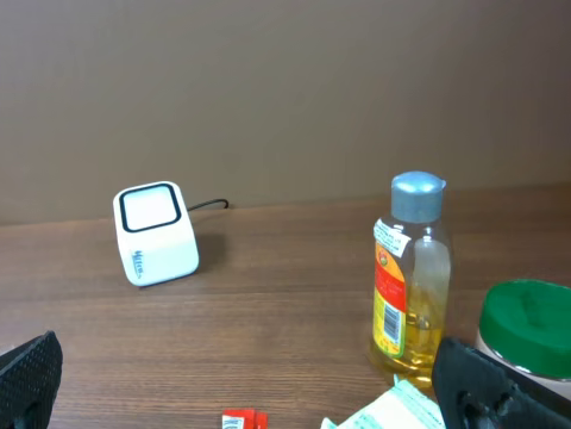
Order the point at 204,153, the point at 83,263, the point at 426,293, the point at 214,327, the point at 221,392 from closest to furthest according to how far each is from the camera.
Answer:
the point at 426,293 < the point at 221,392 < the point at 214,327 < the point at 83,263 < the point at 204,153

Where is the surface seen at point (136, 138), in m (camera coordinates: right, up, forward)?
(-0.238, 0.120, 0.593)

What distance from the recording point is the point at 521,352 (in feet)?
0.75

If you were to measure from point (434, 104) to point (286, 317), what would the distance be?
384mm

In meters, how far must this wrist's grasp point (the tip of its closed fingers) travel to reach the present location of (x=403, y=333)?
0.23

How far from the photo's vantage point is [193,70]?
0.55 metres

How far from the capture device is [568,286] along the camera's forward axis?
1.324 feet

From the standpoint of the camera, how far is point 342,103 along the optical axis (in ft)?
1.87

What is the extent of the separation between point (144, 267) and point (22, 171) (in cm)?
36.2

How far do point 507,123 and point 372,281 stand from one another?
34.2cm

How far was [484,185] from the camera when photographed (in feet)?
2.06

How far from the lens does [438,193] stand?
26.3cm

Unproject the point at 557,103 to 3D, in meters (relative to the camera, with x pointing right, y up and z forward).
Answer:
(0.377, 0.156, 0.574)

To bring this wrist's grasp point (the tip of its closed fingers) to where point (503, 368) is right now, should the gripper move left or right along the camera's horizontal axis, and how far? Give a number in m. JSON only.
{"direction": "right", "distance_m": 0.052}

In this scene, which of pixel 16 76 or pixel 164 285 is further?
pixel 16 76

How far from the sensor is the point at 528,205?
0.56 meters

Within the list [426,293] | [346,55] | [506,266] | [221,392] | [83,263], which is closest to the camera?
[426,293]

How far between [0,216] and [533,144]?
2.922ft

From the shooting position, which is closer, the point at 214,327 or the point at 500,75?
the point at 214,327

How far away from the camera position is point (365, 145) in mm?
600

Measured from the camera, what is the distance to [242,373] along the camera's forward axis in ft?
1.06

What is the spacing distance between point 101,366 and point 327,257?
27.3cm

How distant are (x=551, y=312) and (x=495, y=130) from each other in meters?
0.42

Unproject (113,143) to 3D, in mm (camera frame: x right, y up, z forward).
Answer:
(-277, 114, 596)

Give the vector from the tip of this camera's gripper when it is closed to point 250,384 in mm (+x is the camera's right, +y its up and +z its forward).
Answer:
(-20, -105, 221)

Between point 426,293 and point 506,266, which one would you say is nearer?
point 426,293

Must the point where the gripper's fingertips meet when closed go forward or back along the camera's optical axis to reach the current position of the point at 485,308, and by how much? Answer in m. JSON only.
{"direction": "forward", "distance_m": 0.157}
